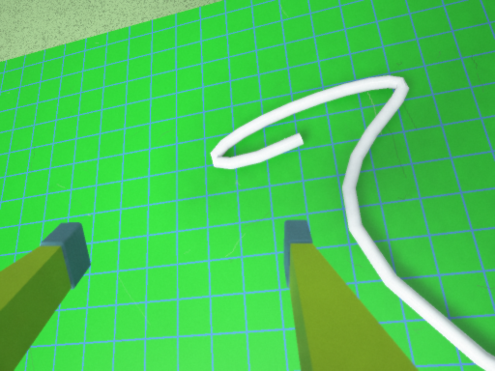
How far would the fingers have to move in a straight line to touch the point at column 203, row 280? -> 1.8 in
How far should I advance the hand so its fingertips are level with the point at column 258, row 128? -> 2.7 in
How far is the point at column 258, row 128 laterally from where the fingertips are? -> right: 1.2 in
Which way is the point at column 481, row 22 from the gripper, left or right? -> right
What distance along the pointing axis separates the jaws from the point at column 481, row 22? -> 3.3 in
